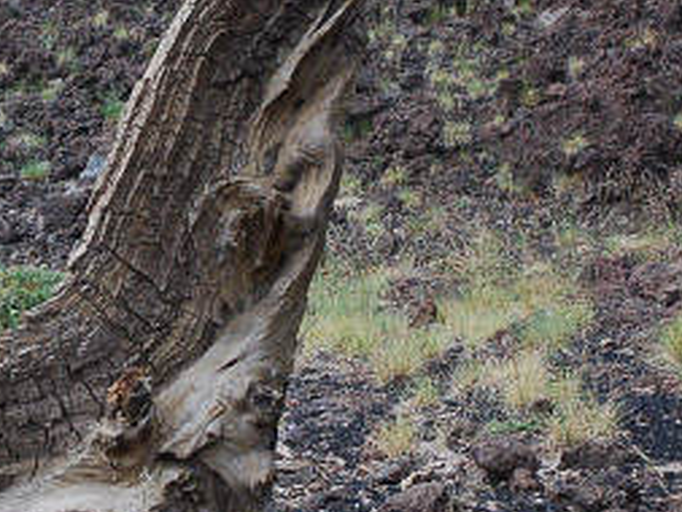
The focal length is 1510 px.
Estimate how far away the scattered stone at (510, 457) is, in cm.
569.1
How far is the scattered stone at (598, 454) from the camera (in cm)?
571.9
